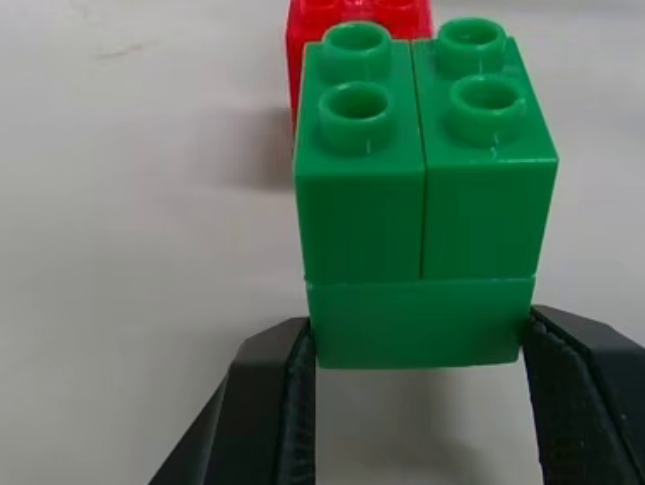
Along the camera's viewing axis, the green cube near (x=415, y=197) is 8.9 centimeters out.
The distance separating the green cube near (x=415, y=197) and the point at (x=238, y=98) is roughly 10.4 centimeters.
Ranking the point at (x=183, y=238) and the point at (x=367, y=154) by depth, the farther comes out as the point at (x=183, y=238).
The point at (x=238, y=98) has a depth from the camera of 18.2 centimeters.
